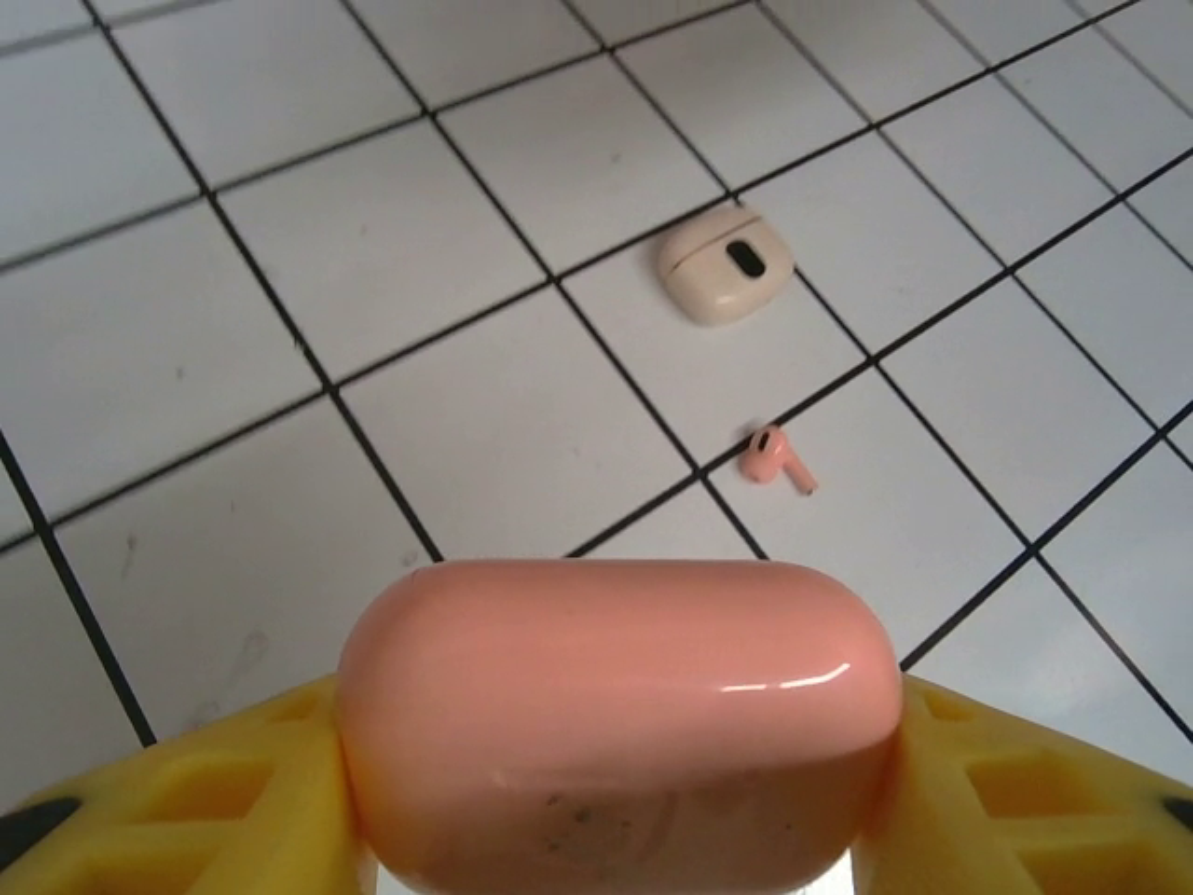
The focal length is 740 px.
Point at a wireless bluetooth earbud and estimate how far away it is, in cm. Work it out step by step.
Pixel: (778, 461)
Endpoints: (752, 482), (796, 453)
Apparent size = √((796 − 752)² + (482 − 453)²) = 53 px
Actual size ≈ 2.1 cm
Depth = focal length × actual size ÷ apparent size = 740 × 2.1 ÷ 53 = 29.3 cm
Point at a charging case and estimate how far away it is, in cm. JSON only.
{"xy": [616, 692], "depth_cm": 6.7}
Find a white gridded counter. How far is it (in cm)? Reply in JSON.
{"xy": [282, 280], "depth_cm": 28.2}
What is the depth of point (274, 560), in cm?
24.3
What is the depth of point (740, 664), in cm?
6.9
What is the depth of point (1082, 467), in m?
0.317
